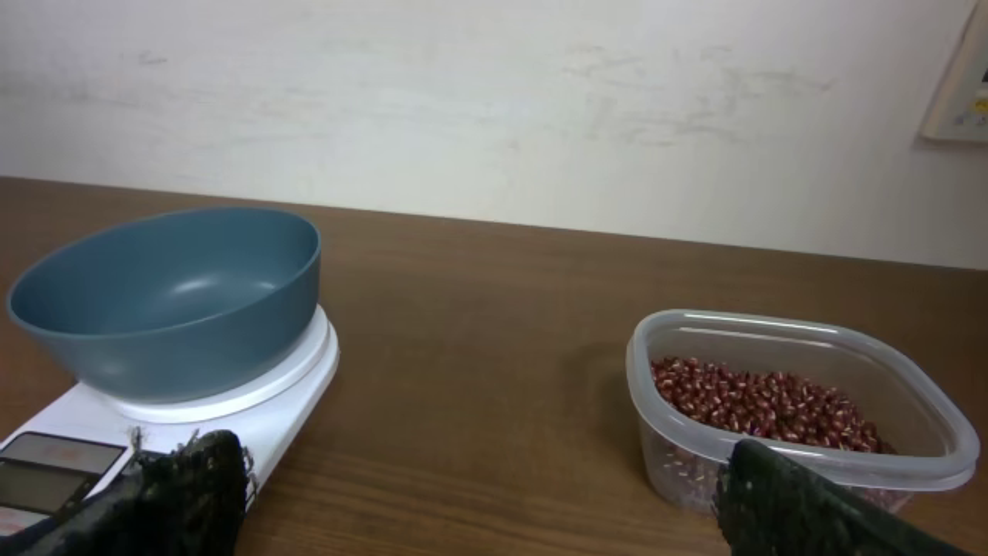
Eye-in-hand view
- To slide the bowl @ (x=165, y=306) away from the centre of the photo, which side of it should you push on, left or right?
- Right
- To slide the bowl @ (x=165, y=306) away from the centre of the photo, which side of it should you push on, right or left?
- Right
